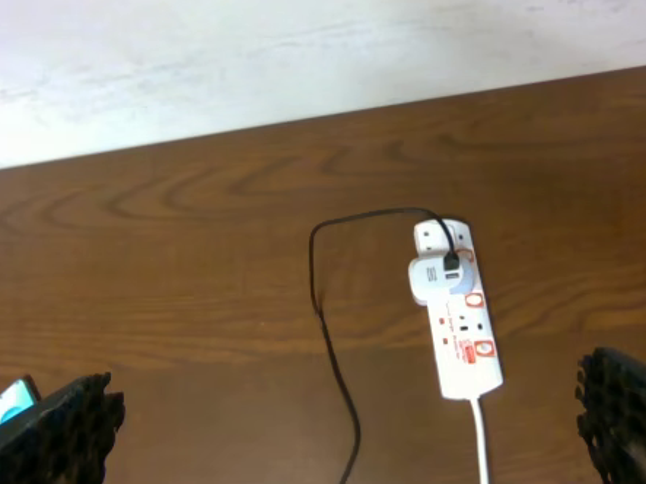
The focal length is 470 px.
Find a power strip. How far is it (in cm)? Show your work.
Location: (458, 308)
Edge pixels: (431, 221), (474, 398)
Size in the image = √((474 − 431)² + (398 − 221)²) = 182 px
Real size ≈ 20.6 cm
Depth = focal length × real size / size in the image = 470 × 20.6 / 182 = 53.2 cm
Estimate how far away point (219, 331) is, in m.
0.598
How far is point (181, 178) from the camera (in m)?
0.718
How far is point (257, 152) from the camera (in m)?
0.712
